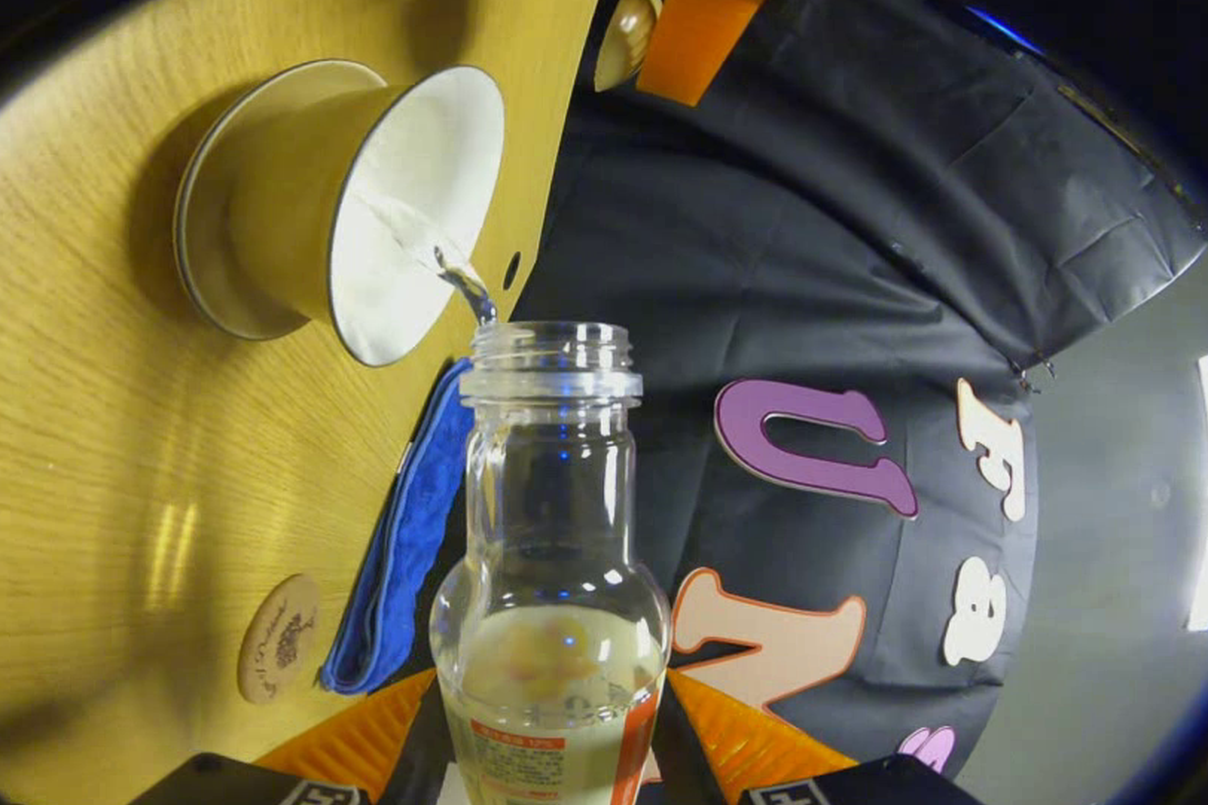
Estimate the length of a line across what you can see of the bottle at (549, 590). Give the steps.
Physical span ≈ 5.0 cm
Edge pixels: (438, 590), (659, 590)
Span in the image = 659 − 438 = 221 px
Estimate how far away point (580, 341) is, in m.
0.089
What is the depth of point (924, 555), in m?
0.663
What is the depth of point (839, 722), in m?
0.544
